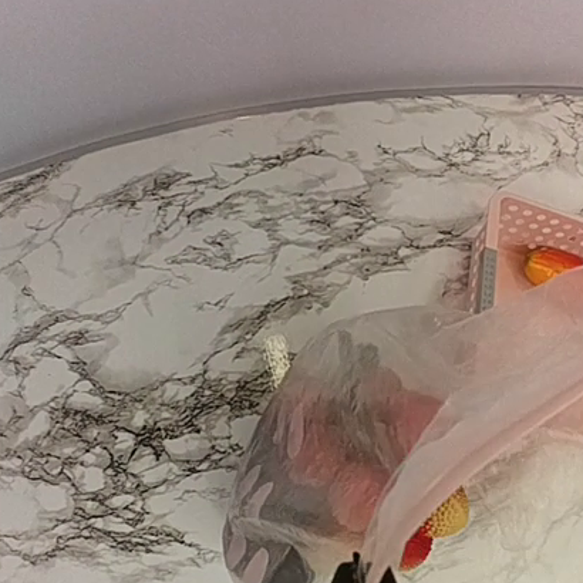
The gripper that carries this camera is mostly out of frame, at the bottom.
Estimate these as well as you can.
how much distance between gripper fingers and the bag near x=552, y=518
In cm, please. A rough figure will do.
38

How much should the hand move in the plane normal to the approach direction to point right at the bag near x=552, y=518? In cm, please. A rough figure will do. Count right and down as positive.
[18, 24]

